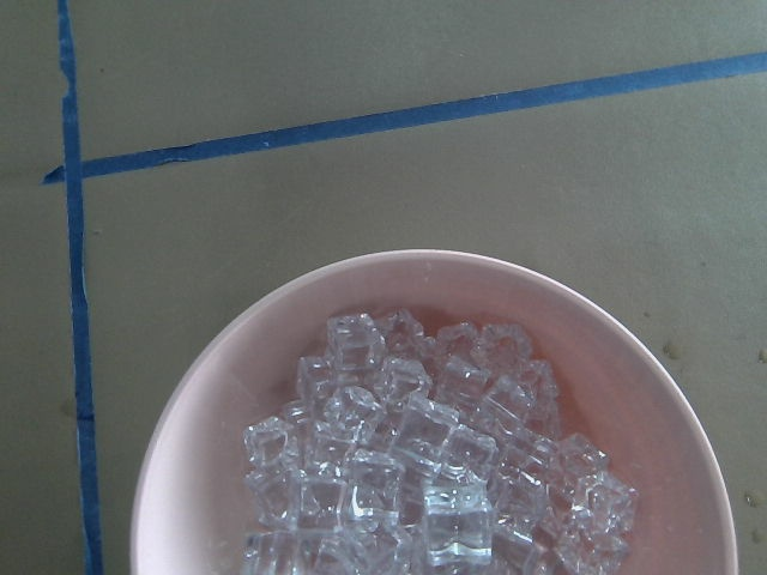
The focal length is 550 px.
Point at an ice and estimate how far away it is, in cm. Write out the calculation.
Pixel: (352, 410)
Edges: (332, 396), (376, 425)
Apparent size = sqrt((376 - 332)**2 + (425 - 396)**2) = 53 px
Actual size ~ 2.3 cm
Distance = focal length * actual size / apparent size = 550 * 2.3 / 53 = 23.9 cm
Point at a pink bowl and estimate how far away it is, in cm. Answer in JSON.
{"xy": [193, 508], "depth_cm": 22.6}
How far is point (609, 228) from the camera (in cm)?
29.0
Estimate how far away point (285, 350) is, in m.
0.24
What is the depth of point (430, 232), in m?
0.30
